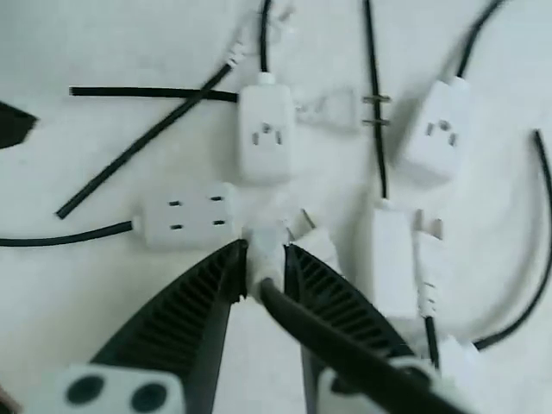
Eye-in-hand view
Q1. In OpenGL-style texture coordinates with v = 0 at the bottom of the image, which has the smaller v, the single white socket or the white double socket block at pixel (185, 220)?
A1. the white double socket block

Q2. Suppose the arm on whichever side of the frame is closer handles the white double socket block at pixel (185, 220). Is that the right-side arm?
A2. no

